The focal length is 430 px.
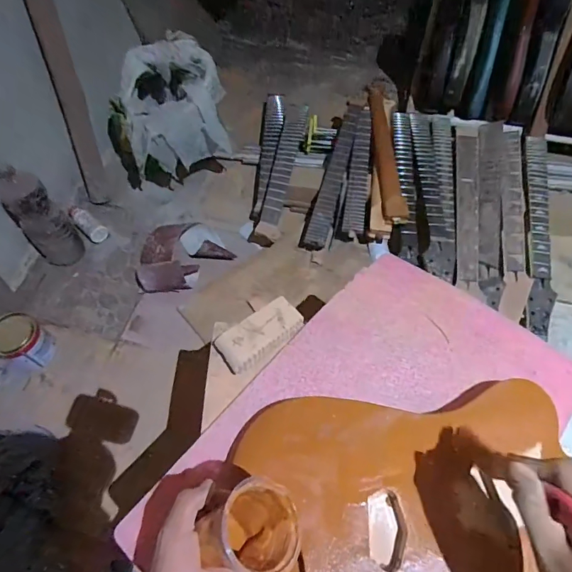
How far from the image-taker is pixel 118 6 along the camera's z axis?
4.072 ft

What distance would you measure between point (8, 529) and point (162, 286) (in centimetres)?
57.8

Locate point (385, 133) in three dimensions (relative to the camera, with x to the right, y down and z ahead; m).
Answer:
(0.290, -0.448, 1.249)

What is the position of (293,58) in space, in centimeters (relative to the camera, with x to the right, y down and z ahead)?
(2.7, -83.4, 156.2)

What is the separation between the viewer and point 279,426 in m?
0.48

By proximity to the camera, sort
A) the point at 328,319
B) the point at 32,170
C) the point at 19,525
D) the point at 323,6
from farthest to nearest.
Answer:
the point at 323,6
the point at 32,170
the point at 19,525
the point at 328,319

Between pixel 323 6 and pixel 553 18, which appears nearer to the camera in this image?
pixel 553 18

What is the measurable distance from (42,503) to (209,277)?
23.83 inches

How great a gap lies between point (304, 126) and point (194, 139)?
35.8 centimetres

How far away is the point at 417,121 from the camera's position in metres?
1.34

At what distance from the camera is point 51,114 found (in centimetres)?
112.8

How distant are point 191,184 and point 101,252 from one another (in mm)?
337

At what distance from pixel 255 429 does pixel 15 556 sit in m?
0.70

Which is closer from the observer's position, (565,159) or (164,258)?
(164,258)

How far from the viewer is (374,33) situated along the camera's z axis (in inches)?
61.45

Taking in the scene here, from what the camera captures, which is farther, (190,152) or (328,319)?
(190,152)

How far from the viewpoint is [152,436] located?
97.9 centimetres

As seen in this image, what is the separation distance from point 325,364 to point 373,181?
0.77m

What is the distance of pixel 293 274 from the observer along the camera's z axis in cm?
113.8

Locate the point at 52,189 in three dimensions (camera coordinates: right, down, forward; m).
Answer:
(-0.630, -0.261, 1.148)

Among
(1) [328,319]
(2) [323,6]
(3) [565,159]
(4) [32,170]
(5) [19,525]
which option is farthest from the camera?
(2) [323,6]

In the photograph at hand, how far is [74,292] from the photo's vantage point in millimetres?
1070

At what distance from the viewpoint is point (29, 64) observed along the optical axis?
3.421 ft
